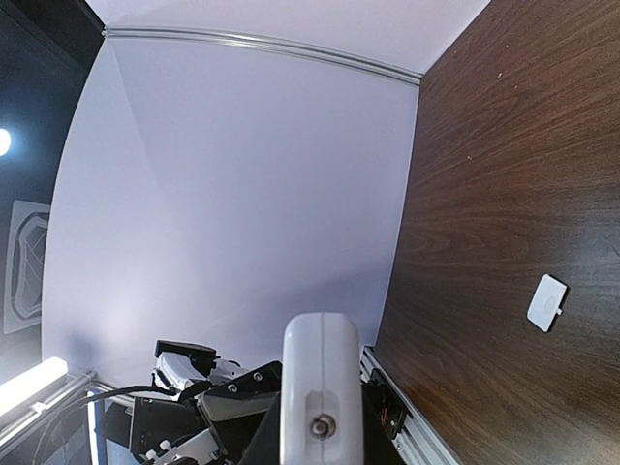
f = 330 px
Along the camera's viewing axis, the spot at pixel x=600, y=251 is 20.6cm out.
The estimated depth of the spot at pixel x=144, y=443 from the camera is 21.2cm.
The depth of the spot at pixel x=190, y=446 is 22.4cm.
